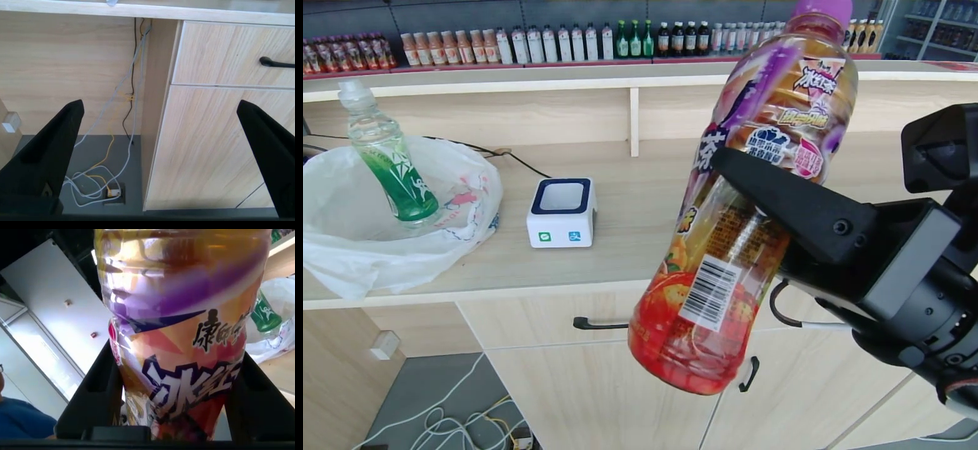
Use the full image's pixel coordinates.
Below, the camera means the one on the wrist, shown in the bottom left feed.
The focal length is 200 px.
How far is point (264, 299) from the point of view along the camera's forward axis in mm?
555

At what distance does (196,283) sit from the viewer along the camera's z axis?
61 mm

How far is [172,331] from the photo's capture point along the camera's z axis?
0.224 ft

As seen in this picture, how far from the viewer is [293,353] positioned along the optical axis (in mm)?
425

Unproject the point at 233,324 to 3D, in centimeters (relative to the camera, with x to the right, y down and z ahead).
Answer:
(3.0, -0.5, 7.0)

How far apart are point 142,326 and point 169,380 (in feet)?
0.08

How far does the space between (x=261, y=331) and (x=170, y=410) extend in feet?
1.94

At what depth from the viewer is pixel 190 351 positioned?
0.07 metres

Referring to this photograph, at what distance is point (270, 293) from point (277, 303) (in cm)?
4.0

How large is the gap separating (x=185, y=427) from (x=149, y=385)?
0.03 m

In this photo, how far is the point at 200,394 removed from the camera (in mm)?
83

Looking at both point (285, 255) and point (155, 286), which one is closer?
point (155, 286)

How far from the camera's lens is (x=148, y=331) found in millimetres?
70

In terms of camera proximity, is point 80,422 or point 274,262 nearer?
point 80,422

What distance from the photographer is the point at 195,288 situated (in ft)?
0.20

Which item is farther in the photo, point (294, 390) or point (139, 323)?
point (294, 390)

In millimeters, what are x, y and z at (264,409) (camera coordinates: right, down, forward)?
(42, 25, 71)
